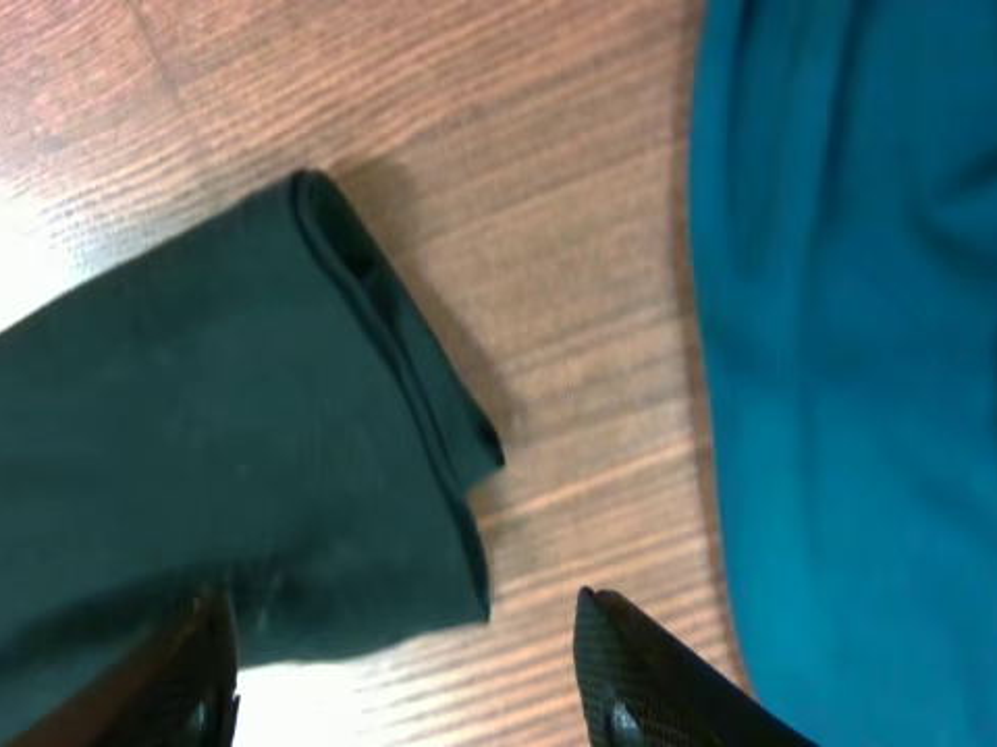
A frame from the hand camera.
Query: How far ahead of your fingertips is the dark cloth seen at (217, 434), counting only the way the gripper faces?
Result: Close to 5.0in.
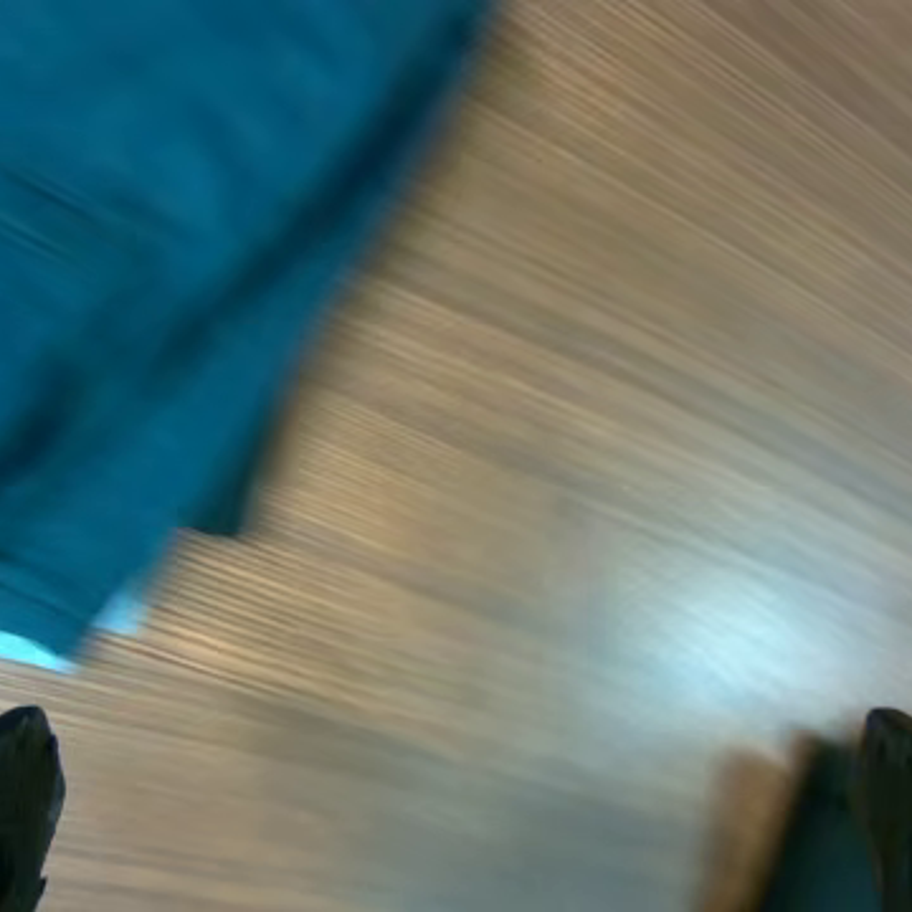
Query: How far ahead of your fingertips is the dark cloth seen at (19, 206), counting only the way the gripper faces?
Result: Close to 3.9in.
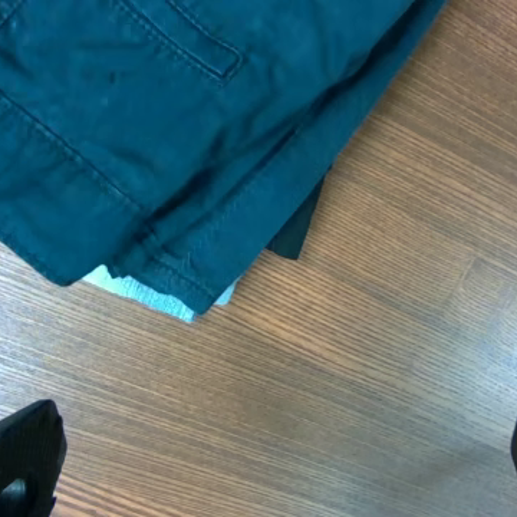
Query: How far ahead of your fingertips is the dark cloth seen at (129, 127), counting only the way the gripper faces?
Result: Close to 3.7in.
